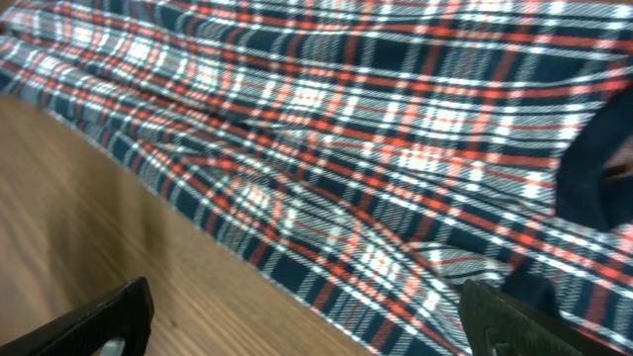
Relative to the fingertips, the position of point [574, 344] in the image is lower.
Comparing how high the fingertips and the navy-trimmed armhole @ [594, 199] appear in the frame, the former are lower.
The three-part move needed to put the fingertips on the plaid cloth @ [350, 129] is 2.3cm right, 1.4cm up and 12.7cm forward.
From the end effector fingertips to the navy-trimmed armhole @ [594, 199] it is 13.2cm.
